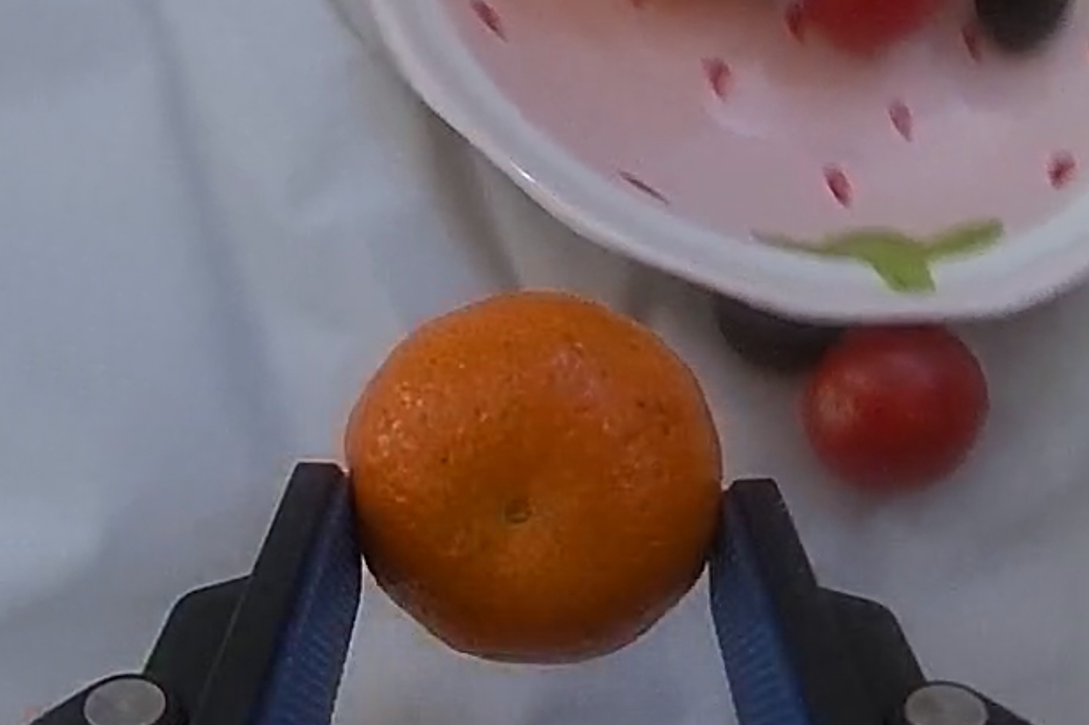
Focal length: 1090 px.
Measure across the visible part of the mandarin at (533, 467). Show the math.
Actual size ≈ 4.2 cm
Edges: (488, 298), (585, 659)
Size in the image = √((585 - 488)² + (659 - 298)²) = 374 px
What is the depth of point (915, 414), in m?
0.174
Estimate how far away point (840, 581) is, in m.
0.184
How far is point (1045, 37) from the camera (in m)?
0.229
